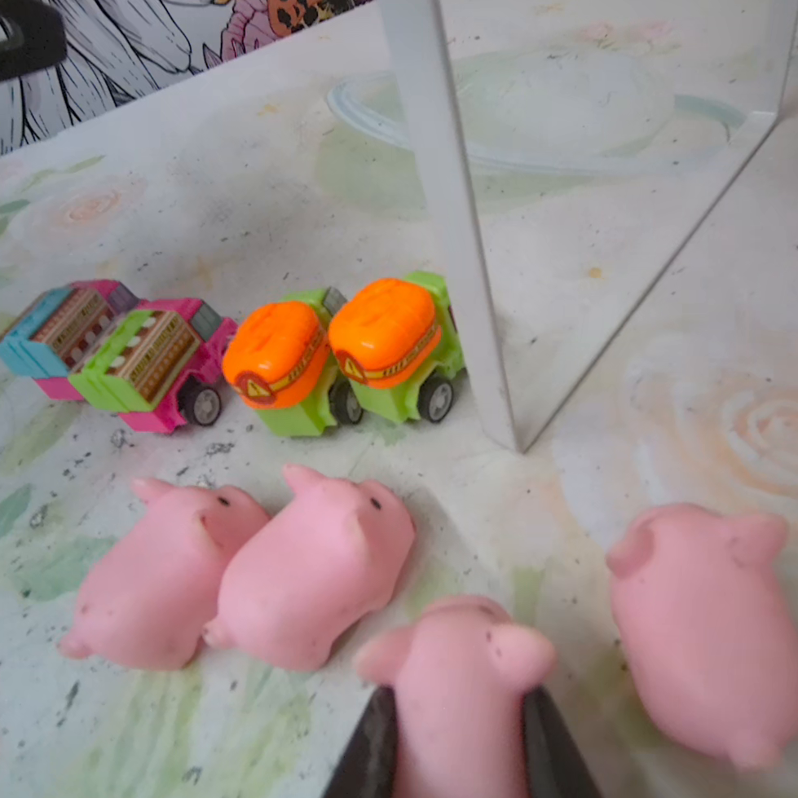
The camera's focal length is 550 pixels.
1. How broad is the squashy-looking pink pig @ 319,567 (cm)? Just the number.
3.5
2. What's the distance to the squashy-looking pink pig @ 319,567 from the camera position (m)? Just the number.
0.118
